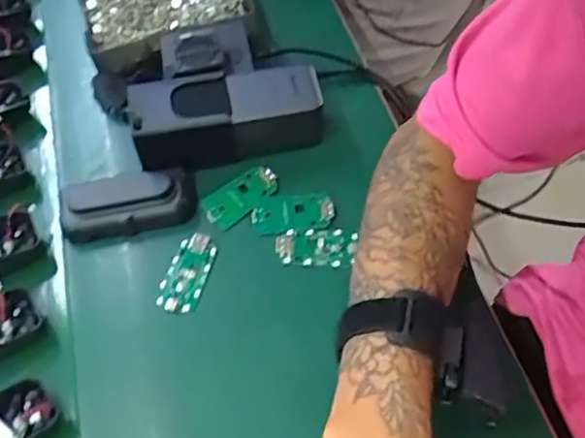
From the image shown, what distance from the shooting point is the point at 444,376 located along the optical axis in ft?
1.141

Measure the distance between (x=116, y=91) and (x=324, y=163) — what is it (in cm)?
20.4

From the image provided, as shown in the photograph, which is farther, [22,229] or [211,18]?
[211,18]

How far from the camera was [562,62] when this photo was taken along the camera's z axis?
1.041 feet

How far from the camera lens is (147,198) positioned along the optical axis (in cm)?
48.9

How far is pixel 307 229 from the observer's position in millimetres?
488

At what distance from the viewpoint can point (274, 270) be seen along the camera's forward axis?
0.477 metres

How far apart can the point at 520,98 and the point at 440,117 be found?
61 mm

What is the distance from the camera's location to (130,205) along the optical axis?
48.8 cm

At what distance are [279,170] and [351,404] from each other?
260mm

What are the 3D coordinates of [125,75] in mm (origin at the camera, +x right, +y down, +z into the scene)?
(-157, -135, 579)

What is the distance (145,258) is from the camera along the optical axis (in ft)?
1.617

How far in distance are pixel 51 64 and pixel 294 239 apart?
0.335 meters

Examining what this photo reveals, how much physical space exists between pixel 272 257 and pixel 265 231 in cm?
2.4

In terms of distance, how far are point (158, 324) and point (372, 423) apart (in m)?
0.205

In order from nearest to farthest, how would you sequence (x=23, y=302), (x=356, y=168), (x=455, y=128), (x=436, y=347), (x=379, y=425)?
(x=379, y=425) → (x=436, y=347) → (x=455, y=128) → (x=23, y=302) → (x=356, y=168)

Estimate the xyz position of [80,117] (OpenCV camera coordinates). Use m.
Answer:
(-0.199, -0.095, 0.578)

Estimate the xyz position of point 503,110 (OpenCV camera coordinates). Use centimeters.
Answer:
(12.0, -6.2, 35.1)

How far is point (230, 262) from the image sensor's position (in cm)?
47.7

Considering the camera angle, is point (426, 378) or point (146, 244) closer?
point (426, 378)

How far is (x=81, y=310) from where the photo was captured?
463 mm

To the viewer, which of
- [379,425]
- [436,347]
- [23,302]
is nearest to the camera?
[379,425]

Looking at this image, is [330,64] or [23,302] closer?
[23,302]
